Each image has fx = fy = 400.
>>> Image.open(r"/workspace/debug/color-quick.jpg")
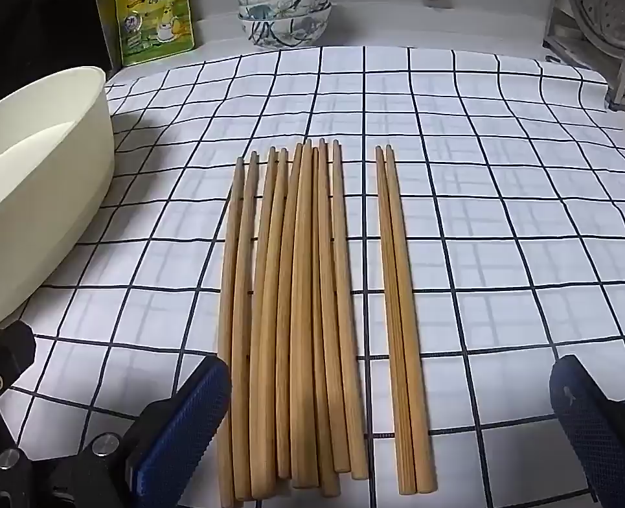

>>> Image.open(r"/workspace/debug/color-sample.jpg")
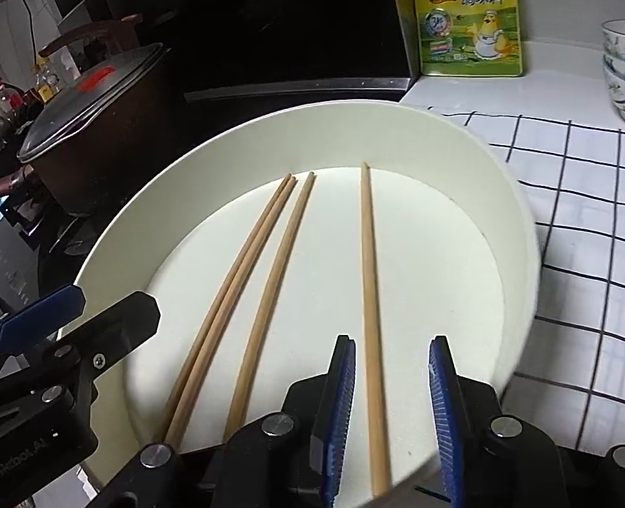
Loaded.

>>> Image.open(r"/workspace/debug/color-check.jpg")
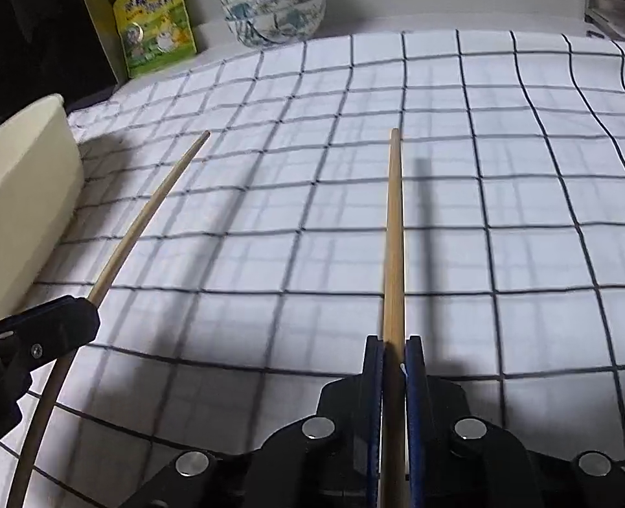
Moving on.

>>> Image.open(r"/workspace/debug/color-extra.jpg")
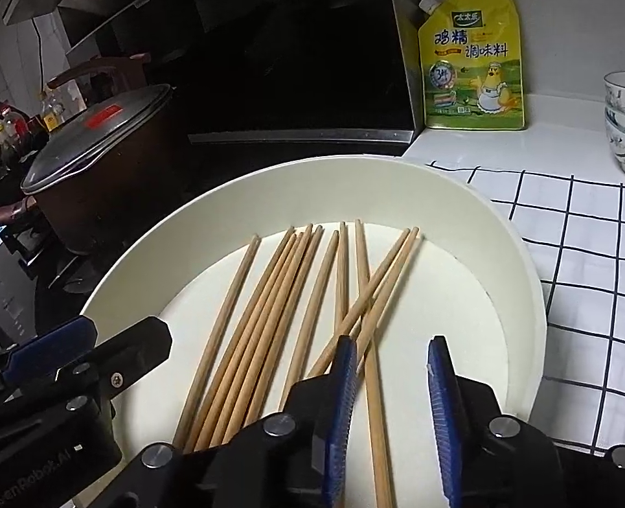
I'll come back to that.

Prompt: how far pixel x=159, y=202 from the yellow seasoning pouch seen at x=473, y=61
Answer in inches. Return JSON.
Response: {"result_in": 15.0}

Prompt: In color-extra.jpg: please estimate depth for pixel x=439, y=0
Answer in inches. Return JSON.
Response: {"result_in": 15.6}

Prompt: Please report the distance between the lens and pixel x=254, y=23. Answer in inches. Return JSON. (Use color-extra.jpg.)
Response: {"result_in": 18.7}

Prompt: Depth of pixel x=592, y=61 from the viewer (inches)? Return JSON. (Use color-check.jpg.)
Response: {"result_in": 9.3}

